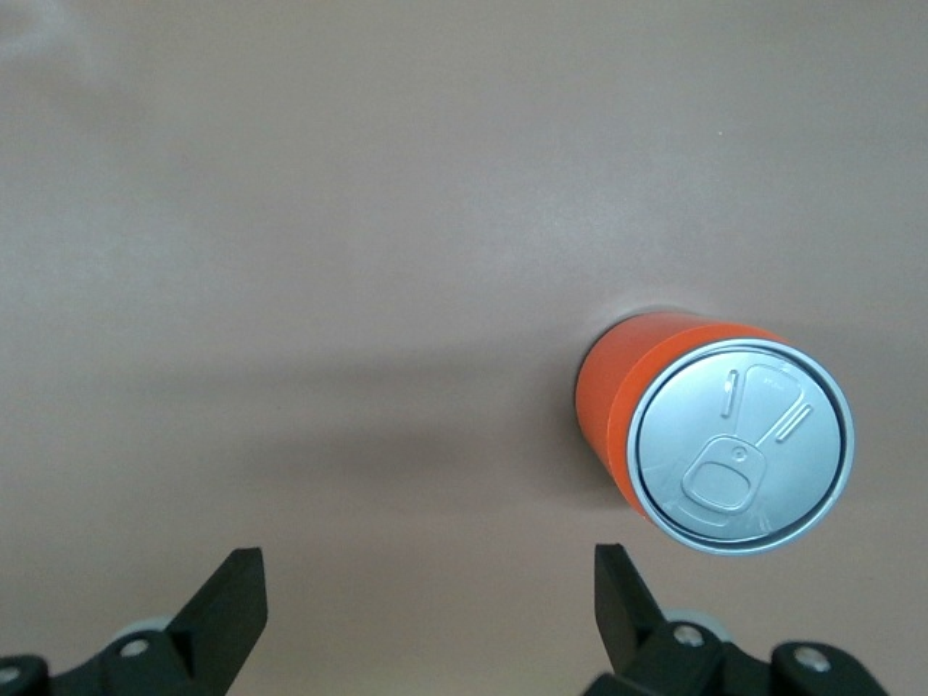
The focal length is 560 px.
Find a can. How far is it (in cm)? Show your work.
Location: (719, 428)
Endpoints: (650, 520), (773, 334)
Span in pixels = sqrt((773 - 650)**2 + (520 - 334)**2) = 223 px
Real span ~ 16.5 cm
Depth = focal length * real span / span in pixels = 560 * 16.5 / 223 = 41.4 cm
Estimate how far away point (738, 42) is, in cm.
56.0
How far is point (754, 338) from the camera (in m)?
0.40
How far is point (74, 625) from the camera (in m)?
0.68
